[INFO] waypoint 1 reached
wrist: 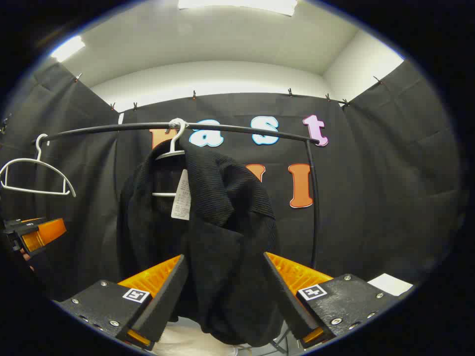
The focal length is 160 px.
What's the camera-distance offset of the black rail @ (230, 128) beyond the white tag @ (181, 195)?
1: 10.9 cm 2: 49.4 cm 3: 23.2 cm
1
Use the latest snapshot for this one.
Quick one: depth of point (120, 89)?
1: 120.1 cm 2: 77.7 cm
1
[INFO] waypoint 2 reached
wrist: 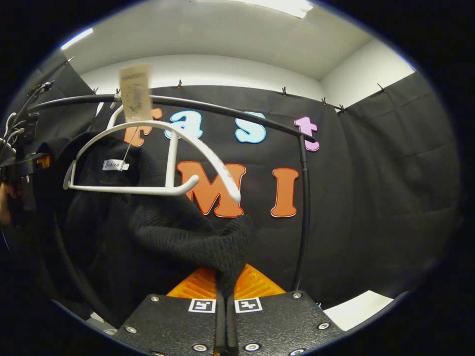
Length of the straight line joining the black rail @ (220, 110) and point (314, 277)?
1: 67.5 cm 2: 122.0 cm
2
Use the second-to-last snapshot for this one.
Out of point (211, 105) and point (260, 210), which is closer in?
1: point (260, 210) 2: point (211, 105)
1
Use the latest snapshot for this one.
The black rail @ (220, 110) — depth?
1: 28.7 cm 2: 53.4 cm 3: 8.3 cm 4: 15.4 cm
1
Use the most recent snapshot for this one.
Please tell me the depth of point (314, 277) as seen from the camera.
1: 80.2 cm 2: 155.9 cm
1
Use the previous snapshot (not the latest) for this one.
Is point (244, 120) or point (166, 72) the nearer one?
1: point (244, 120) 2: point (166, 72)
1
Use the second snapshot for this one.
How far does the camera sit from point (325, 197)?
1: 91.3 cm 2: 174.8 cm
1
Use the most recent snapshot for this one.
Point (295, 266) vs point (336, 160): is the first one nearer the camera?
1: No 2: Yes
2
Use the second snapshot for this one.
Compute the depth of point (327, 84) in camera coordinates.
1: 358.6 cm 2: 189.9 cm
2
